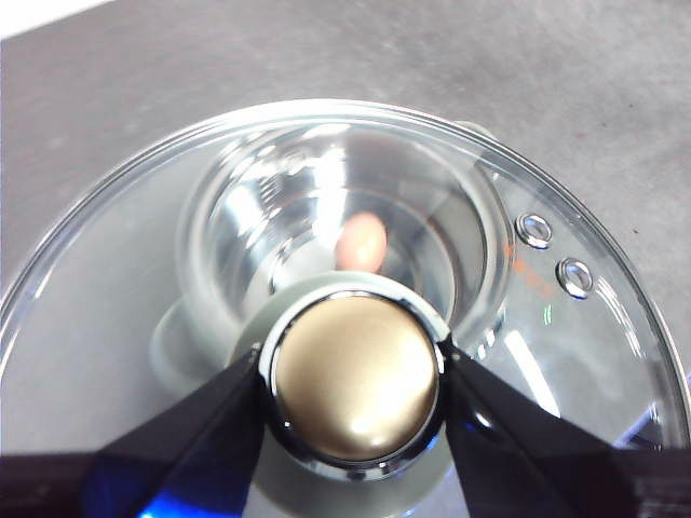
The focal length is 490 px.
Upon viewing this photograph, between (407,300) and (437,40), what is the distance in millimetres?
624

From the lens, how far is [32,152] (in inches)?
21.12

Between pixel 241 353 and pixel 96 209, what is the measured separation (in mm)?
94

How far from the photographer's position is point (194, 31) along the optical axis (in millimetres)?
641

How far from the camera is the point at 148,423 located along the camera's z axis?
0.293 feet

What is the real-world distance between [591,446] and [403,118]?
0.16m

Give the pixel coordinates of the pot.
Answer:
(217,237)

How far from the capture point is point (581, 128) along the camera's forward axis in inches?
23.35

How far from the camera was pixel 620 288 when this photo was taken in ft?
0.64

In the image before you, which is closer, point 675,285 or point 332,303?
point 332,303

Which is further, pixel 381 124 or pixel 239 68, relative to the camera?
pixel 239 68

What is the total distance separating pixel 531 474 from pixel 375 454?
0.115ft

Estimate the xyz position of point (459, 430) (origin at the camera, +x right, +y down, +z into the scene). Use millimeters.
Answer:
(23, 38, 109)

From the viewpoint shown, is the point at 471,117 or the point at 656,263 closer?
the point at 656,263

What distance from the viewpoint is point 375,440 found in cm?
10.3

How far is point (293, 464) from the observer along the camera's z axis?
0.12 meters

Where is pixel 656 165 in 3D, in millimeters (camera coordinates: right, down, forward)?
(351, -109, 571)

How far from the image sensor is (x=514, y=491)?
8.4 cm

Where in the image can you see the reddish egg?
[360,242]
